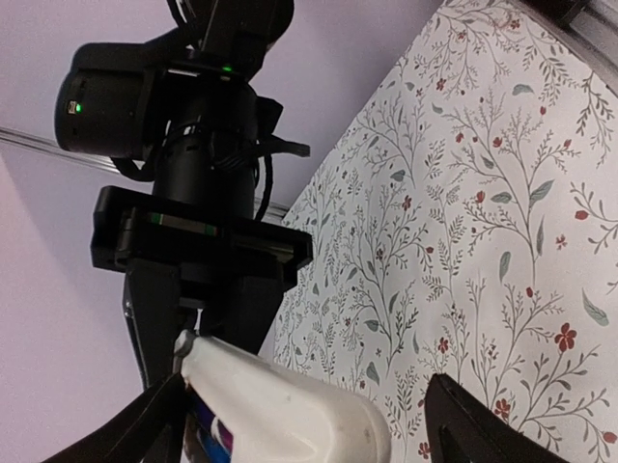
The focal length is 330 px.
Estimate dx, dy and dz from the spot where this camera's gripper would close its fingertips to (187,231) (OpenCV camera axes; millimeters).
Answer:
(-48, -50, 34)

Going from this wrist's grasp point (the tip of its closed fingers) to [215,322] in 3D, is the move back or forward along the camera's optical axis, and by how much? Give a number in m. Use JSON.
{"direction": "forward", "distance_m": 0.057}

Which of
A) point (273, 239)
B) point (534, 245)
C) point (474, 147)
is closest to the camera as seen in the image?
point (273, 239)

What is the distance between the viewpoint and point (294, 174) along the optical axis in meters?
0.819

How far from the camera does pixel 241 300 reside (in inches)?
5.21

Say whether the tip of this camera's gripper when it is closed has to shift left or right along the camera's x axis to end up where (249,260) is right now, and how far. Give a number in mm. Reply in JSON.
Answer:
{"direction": "left", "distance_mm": 24}

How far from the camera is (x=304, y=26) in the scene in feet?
1.660

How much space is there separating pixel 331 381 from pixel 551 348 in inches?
12.68

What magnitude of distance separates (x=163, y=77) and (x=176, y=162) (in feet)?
0.203

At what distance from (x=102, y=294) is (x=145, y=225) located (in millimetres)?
634

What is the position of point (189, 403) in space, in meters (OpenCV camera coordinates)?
(-0.037, 0.056, 0.089)

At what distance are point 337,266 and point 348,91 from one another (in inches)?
13.61

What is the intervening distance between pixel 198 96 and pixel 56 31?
0.625 m

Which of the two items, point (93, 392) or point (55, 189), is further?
point (55, 189)

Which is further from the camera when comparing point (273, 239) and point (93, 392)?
point (93, 392)

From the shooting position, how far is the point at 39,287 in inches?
21.27

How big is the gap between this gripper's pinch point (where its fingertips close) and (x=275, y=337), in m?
0.626

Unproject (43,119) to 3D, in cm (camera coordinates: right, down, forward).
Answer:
(-67.9, -27.8, 63.6)

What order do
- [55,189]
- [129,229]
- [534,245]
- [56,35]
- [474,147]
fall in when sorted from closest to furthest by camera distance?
[129,229]
[534,245]
[474,147]
[56,35]
[55,189]

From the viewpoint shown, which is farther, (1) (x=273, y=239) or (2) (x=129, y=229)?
(1) (x=273, y=239)

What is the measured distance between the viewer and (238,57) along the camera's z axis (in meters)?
0.163

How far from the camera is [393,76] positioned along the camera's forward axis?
49.6 centimetres

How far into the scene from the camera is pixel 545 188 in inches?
8.46

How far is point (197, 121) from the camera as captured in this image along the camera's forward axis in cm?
16.0

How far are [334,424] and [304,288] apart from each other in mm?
578

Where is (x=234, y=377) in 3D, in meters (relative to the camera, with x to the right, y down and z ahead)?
(-0.018, 0.037, 0.074)

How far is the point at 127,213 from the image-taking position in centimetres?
11.8
